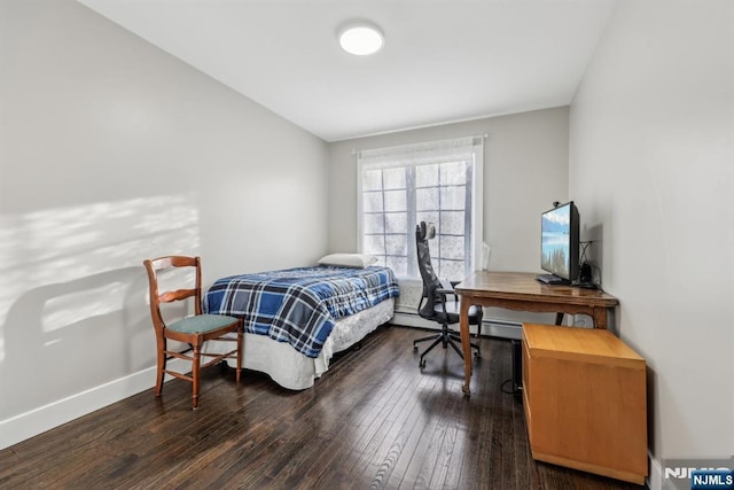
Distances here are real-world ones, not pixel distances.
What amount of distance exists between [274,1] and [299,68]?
29.3 inches

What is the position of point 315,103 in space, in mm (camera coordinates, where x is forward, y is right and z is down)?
(3369, -557, -1541)

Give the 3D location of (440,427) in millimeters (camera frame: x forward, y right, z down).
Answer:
(1882, 451, 1112)

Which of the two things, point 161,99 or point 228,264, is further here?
point 228,264

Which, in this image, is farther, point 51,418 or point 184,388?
point 184,388

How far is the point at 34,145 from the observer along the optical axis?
1.80 meters

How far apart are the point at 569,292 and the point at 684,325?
2.93 feet

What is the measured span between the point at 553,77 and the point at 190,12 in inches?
117

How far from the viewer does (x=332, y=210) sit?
4.68m

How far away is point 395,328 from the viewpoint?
13.1ft

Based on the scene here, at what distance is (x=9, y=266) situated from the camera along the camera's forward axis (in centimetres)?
171

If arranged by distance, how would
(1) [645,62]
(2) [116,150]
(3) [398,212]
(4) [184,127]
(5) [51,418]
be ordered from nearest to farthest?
(1) [645,62] → (5) [51,418] → (2) [116,150] → (4) [184,127] → (3) [398,212]

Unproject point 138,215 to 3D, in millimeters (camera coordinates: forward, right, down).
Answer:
(2297, -1703, -222)

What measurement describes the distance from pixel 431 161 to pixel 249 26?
2.51 meters

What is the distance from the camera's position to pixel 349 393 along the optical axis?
2.31 m

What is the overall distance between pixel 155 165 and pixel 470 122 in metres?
3.36

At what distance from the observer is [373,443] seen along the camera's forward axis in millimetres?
1730

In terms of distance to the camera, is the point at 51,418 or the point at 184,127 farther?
the point at 184,127

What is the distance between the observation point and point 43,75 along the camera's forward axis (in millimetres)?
1834

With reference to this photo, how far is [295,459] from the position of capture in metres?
1.60

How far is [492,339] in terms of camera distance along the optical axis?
357 centimetres

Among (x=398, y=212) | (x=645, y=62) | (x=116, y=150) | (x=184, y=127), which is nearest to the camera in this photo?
(x=645, y=62)

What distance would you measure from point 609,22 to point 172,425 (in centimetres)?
381
